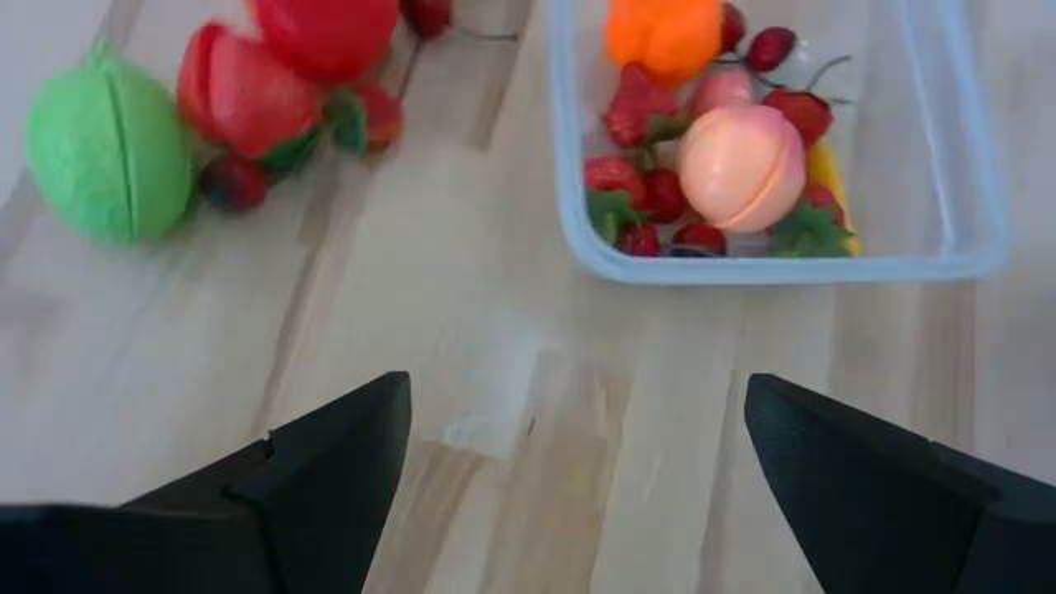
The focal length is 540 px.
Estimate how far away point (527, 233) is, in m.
0.240
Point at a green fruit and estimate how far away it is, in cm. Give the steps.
Pixel: (108, 141)
Opposite edges: (45, 199), (175, 109)
Size in the image = √((175 - 45)² + (199 - 109)²) = 158 px
True size ≈ 5.3 cm
Distance from the camera = focal length × true size / size in the image = 540 × 5.3 / 158 = 18.1 cm
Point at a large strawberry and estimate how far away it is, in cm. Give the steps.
Pixel: (251, 106)
Opposite edges: (227, 146), (271, 55)
Size in the image = √((271 - 227)² + (146 - 55)²) = 101 px
True size ≈ 3.8 cm
Distance from the camera = focal length × true size / size in the image = 540 × 3.8 / 101 = 20.3 cm
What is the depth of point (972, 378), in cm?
25.8
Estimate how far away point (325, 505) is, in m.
0.072
